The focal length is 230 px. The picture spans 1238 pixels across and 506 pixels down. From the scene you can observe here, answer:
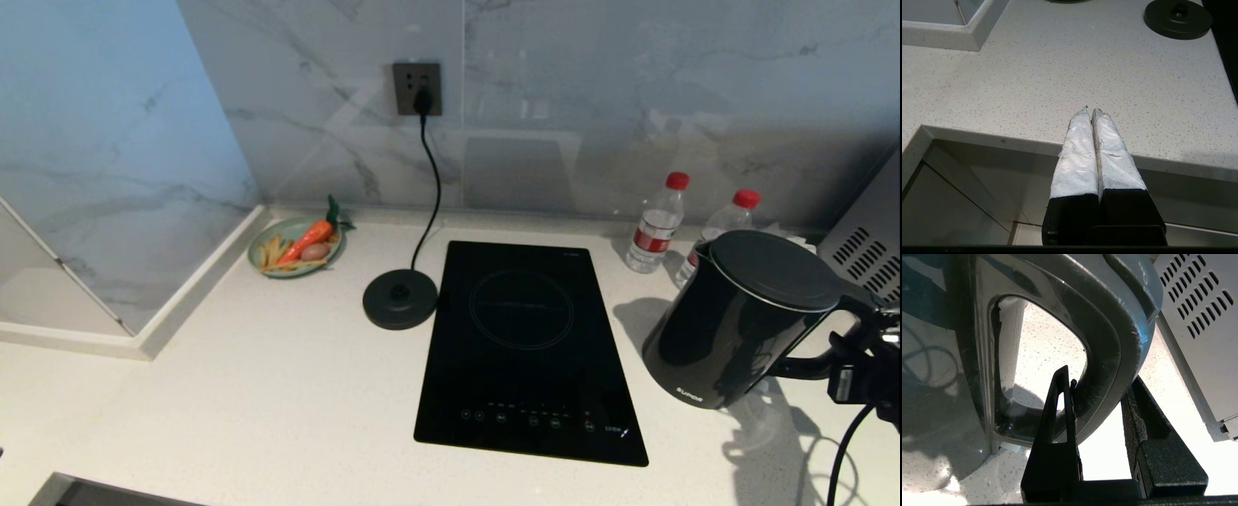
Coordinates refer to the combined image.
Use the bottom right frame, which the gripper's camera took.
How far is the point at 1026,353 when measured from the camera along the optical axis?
0.300 metres

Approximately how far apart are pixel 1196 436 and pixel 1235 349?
0.423 ft

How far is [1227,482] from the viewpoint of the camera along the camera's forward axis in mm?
290

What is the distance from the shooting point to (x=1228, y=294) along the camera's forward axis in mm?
279

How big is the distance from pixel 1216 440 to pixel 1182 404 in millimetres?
70

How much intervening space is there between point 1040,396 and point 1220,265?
29.0 cm

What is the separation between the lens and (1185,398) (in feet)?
1.129

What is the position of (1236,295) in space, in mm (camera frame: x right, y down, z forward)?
(209, -105, 270)

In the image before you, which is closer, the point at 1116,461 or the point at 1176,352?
the point at 1116,461

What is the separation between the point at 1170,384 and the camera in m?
0.348

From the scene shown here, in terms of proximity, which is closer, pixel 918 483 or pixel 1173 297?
pixel 918 483

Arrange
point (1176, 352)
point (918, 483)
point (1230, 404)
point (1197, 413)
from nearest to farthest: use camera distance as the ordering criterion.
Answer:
point (918, 483) < point (1230, 404) < point (1197, 413) < point (1176, 352)

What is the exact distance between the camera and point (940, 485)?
0.641ft

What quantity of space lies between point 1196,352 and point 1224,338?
4.9 centimetres

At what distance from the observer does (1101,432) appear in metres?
0.265

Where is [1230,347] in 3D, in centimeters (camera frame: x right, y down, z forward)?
(21.0, -4.3, 28.3)

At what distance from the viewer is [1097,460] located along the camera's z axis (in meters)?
0.247

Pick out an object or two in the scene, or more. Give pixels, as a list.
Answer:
- handle (1106, 344)
